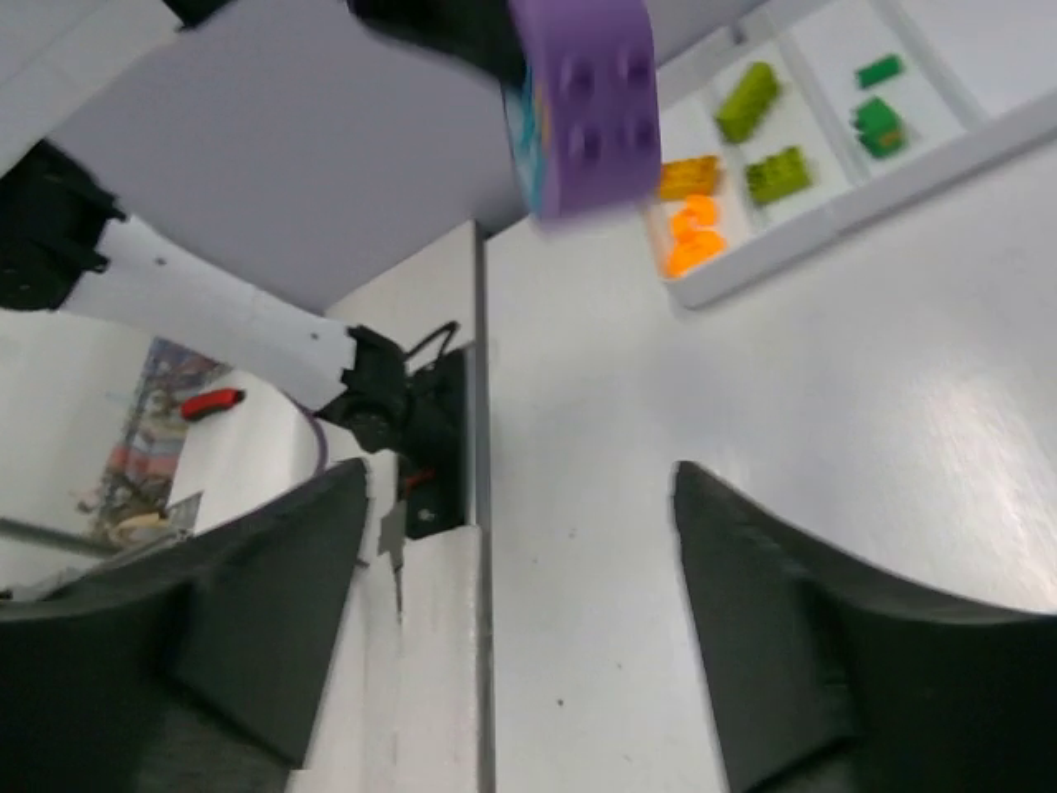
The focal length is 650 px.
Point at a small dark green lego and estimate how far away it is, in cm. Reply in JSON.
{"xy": [879, 124], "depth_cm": 47.6}
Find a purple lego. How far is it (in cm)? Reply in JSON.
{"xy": [585, 131], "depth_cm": 16.8}
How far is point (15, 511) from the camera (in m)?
2.023
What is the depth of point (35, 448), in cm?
213.9
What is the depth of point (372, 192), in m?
0.765
